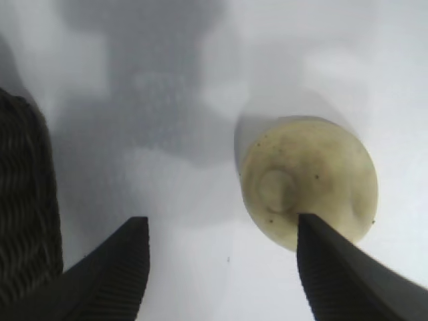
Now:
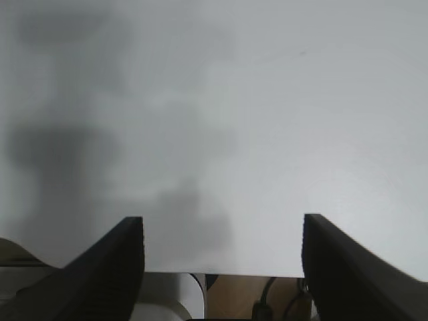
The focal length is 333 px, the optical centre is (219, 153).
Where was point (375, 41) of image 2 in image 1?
out of view
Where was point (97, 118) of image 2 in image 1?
out of view
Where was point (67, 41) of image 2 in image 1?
out of view
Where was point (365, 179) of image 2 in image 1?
out of view
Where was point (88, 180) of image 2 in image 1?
out of view
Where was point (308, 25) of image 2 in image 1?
out of view
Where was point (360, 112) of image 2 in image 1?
out of view
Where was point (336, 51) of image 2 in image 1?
out of view
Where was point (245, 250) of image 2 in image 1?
out of view
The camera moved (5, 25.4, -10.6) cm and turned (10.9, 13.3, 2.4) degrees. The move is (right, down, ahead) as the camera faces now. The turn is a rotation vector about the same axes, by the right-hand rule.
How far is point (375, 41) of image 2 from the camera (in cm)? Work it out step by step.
Same point in image 1: out of view, so can't triangulate
Estimated depth: about 28.7 cm
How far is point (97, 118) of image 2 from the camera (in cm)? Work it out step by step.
Same point in image 1: out of view, so can't triangulate
Estimated depth: about 27.9 cm
